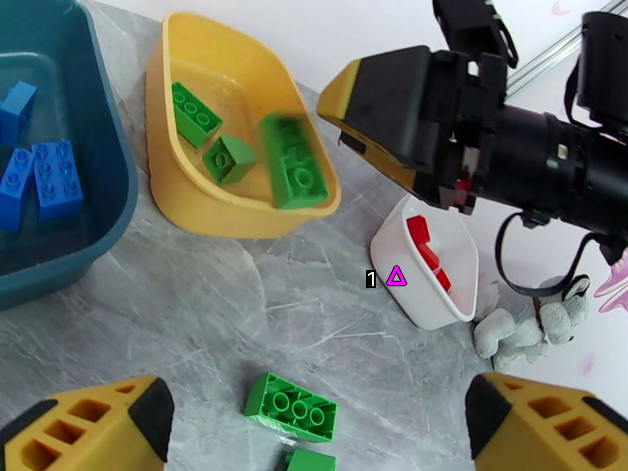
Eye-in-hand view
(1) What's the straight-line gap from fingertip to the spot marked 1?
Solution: About 0.304 m straight-line.
